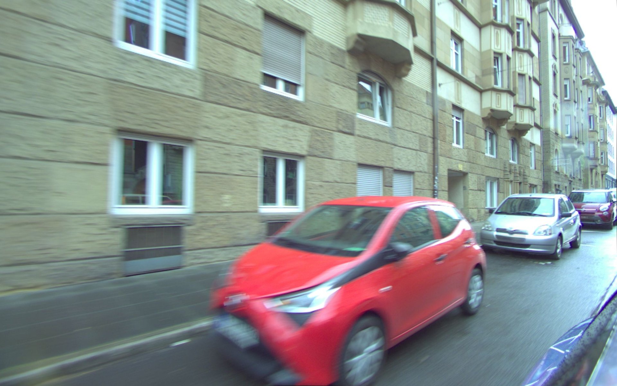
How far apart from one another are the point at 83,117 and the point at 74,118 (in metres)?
0.13

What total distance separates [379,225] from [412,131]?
7609mm

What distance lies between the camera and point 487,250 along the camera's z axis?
8.21 metres

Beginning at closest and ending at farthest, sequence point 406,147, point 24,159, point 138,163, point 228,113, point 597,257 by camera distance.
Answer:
point 24,159 → point 228,113 → point 597,257 → point 138,163 → point 406,147

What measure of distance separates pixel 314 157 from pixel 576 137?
31.5m

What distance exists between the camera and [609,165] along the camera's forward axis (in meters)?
46.0

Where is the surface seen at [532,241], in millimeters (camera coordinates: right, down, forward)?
(5199, 1136, 7286)

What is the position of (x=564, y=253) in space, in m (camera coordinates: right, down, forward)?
(6.06, 1.44, 7.44)

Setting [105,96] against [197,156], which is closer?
[105,96]

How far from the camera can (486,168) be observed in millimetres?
16049

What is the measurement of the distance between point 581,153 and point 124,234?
41.1 metres

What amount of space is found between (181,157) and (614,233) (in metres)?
14.7

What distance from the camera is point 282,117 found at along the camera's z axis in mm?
7658

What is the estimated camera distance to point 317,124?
847 centimetres

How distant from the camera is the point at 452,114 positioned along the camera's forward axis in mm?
13773

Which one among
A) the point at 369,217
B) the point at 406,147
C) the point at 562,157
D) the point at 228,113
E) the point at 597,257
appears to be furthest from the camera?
the point at 562,157

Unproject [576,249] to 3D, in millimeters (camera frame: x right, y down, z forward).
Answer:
(7116, 1511, 8346)

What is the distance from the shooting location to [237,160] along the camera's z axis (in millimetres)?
6836

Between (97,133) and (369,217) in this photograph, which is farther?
(97,133)

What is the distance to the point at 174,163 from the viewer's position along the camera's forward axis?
687cm

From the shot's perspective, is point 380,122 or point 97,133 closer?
point 97,133

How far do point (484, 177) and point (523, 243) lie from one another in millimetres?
9387

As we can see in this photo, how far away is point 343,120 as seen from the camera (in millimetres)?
9129
